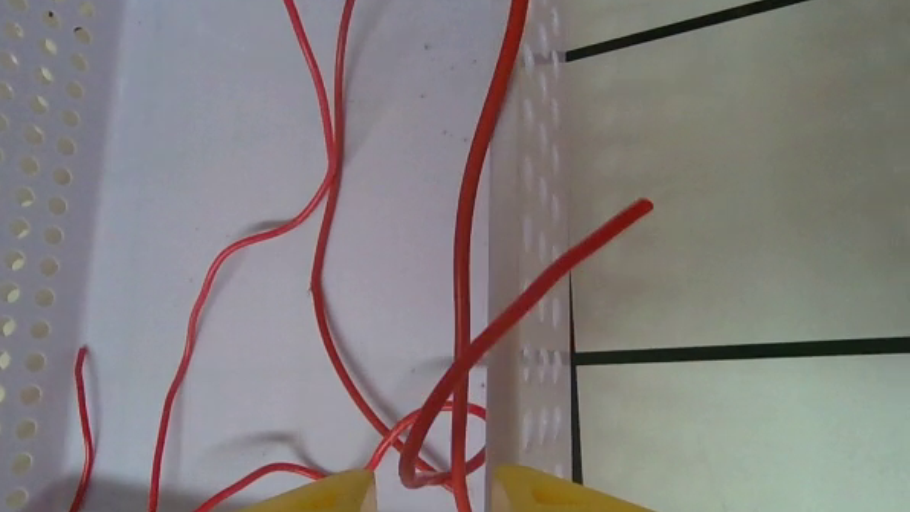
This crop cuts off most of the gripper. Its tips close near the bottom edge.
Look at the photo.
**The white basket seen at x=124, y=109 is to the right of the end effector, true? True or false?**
false

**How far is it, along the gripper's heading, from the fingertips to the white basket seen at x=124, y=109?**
About 23.3cm.

